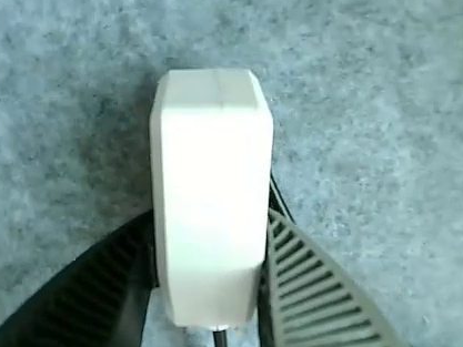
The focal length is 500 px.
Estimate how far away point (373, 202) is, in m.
0.13
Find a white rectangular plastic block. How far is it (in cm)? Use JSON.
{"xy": [211, 115], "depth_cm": 9.4}
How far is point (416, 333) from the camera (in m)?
0.14
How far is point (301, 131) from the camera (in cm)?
12.5
